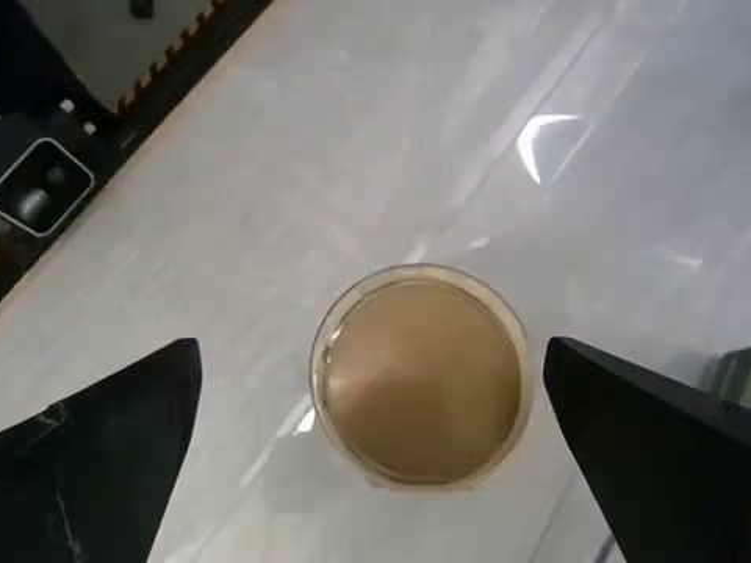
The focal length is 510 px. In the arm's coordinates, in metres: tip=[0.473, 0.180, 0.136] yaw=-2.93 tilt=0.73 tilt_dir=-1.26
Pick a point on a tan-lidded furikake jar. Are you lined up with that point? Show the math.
Tan-lidded furikake jar: at (421, 372)
Where the gripper would land, going straight down: (385, 388)
Offset right in the picture ≈ 0.010 m
Offset up in the picture ≈ 0.004 m
Picture right, in the arm's axes = (cos(yaw), sin(yaw)) = (cos(-2.93), sin(-2.93)) = (-0.978, -0.210)
Picture up, in the arm's axes = (-sin(yaw), cos(yaw)) = (0.210, -0.978)
Move = offset right × picture right + offset up × picture up = 0.010 × (-0.978, -0.210) + 0.004 × (0.210, -0.978) = (-0.009, -0.006) m
New position = tip + move = (0.473, 0.180) + (-0.009, -0.006) = (0.464, 0.174) m
Distance to move = √((-0.009)² + (-0.006)²) = 0.011 m
Lined up (within 0.02 m)? 0.011 < 0.02, so yes
